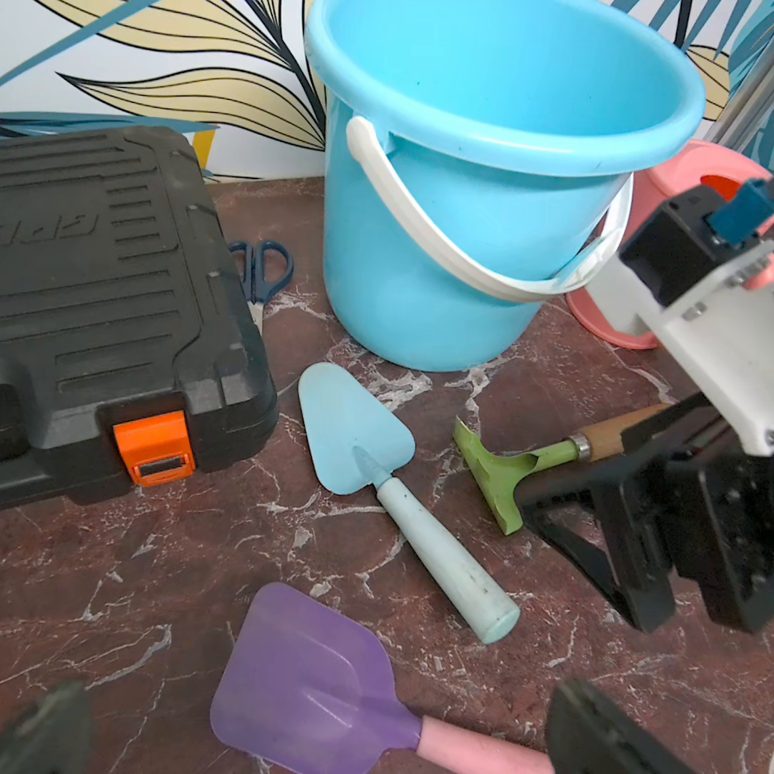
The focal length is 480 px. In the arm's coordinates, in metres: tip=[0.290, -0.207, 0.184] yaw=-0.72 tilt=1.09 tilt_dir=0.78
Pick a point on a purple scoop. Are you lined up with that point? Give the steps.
Purple scoop: at (307, 706)
Where the gripper would land, going straight down: (274, 752)
Gap right in the image ≈ 0.017 m
Gap up in the image ≈ 0.019 m
Image right, in the arm's axes = (cos(yaw), sin(yaw)) = (cos(-0.72), sin(-0.72)) = (0.752, -0.659)
Image up, in the arm's axes = (-sin(yaw), cos(yaw)) = (0.659, 0.752)
Move = gap right × image right + gap up × image up = 0.017 × (0.752, -0.659) + 0.019 × (0.659, 0.752) = (0.025, 0.003) m
New position = tip + move = (0.290, -0.207) + (0.025, 0.003) = (0.315, -0.204) m
Distance to move = √(0.025² + 0.003²) = 0.025 m
Lined up (within 0.02 m)? 0.025 ≥ 0.02, so no
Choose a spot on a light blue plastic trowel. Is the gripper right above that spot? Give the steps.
Light blue plastic trowel: at (359, 435)
Where the gripper would land, going straight down: (274, 752)
Gap right in the image ≈ 0.051 m
Gap up in the image ≈ 0.175 m
Image right, in the arm's axes = (cos(yaw), sin(yaw)) = (cos(-0.72), sin(-0.72)) = (0.752, -0.659)
Image up, in the arm's axes = (-sin(yaw), cos(yaw)) = (0.659, 0.752)
Move = gap right × image right + gap up × image up = 0.051 × (0.752, -0.659) + 0.175 × (0.659, 0.752) = (0.154, 0.098) m
New position = tip + move = (0.290, -0.207) + (0.154, 0.098) = (0.444, -0.109) m
Distance to move = √(0.154² + 0.098²) = 0.183 m
Lined up (within 0.02 m)? 0.183 ≥ 0.02, so no
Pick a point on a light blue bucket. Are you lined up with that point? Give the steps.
Light blue bucket: at (502, 108)
Where the gripper would land, going straight down: (274, 752)
Gap right in the image ≈ 0.147 m
Gap up in the image ≈ 0.378 m
Image right, in the arm's axes = (cos(yaw), sin(yaw)) = (cos(-0.72), sin(-0.72)) = (0.752, -0.659)
Image up, in the arm's axes = (-sin(yaw), cos(yaw)) = (0.659, 0.752)
Move = gap right × image right + gap up × image up = 0.147 × (0.752, -0.659) + 0.378 × (0.659, 0.752) = (0.360, 0.187) m
New position = tip + move = (0.290, -0.207) + (0.360, 0.187) = (0.650, -0.020) m
Distance to move = √(0.360² + 0.187²) = 0.406 m
Lined up (within 0.02 m)? 0.406 ≥ 0.02, so no
